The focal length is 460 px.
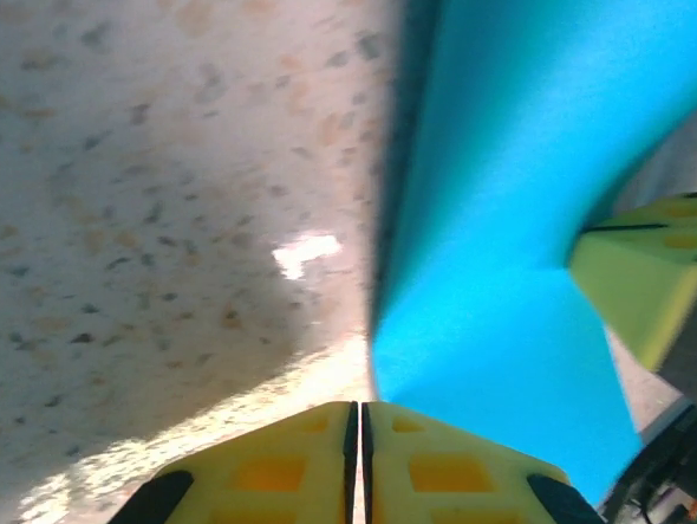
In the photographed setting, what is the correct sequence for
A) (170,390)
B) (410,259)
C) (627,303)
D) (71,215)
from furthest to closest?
(627,303), (410,259), (170,390), (71,215)

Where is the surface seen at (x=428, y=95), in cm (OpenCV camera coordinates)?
(1.5, -3.1, 8.5)

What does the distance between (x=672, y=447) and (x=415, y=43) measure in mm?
423

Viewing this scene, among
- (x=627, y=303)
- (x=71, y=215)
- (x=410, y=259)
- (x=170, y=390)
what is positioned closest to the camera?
(x=71, y=215)

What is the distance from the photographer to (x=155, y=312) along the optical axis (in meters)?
0.074

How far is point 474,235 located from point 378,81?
0.049 metres

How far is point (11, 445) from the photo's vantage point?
0.228 feet

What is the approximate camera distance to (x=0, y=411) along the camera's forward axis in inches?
2.61

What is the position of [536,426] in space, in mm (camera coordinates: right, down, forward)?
(80, 70, 194)

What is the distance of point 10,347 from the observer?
0.063 meters

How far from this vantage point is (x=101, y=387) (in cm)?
7.4

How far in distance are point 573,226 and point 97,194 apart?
0.127m

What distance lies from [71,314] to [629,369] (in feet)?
0.843

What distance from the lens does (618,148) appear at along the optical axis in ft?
0.430

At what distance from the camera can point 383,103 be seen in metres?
0.081

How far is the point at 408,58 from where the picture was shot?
0.080 m

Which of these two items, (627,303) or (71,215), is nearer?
(71,215)

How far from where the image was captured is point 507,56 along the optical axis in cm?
9.0

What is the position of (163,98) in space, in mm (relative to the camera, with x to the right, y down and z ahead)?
(-25, -22, 61)

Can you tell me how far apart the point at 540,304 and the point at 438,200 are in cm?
7.2

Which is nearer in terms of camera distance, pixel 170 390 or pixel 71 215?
pixel 71 215

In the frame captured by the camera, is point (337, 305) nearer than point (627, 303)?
Yes

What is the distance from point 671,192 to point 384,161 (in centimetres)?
14.4
